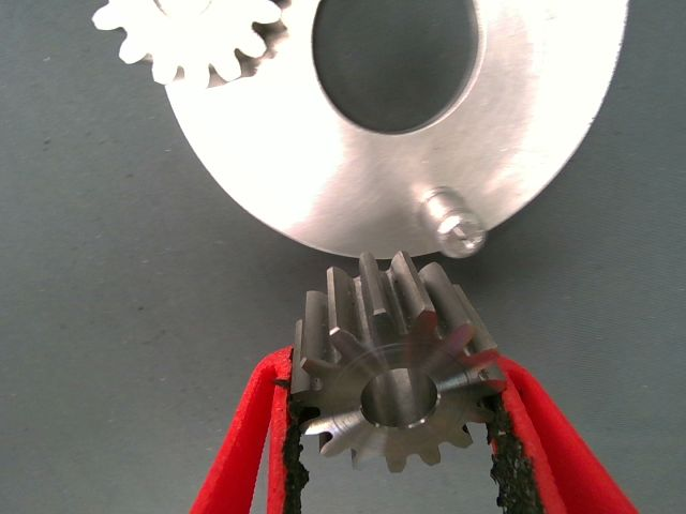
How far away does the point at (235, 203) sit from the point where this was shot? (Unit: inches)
Approximately 5.8 inches.
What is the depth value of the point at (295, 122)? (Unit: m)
Approximately 0.132 metres.
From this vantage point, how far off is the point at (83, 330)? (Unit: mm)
Approximately 163 millimetres.
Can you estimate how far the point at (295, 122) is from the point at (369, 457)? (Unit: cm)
Approximately 9.9 centimetres.
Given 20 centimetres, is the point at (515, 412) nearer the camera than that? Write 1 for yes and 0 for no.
1
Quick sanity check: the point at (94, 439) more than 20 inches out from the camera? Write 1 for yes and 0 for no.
0
